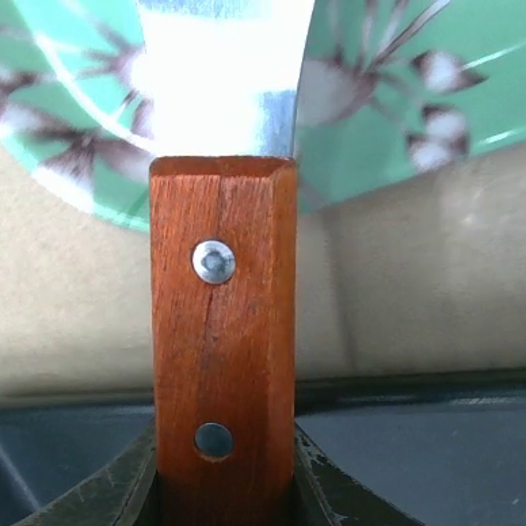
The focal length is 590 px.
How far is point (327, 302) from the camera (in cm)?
15.1
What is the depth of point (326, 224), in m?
0.139
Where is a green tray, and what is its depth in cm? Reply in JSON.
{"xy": [442, 77], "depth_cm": 11.4}
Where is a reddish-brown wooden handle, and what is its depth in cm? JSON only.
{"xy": [223, 199], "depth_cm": 8.6}
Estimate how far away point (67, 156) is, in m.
0.134
